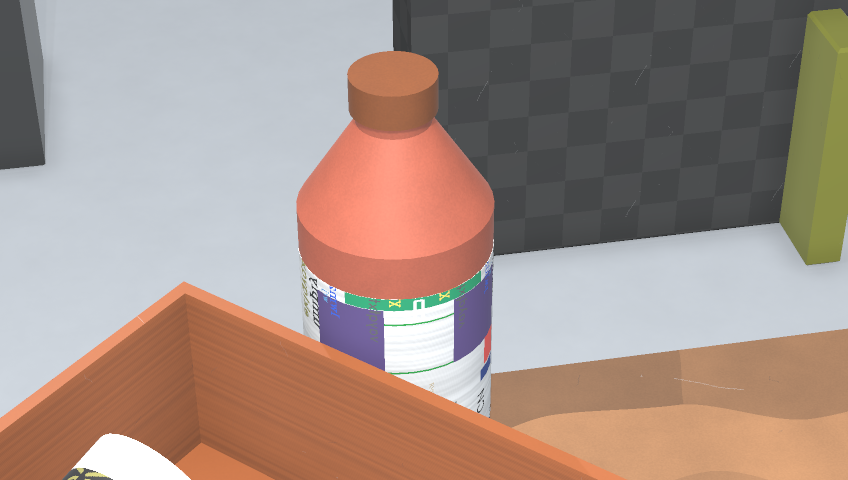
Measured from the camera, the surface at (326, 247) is 0.6 m away.
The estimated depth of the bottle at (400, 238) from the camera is 0.6 m.
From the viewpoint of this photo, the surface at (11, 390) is 1.9 m away.
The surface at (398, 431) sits 0.6 m from the camera.
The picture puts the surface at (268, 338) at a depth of 0.6 m.
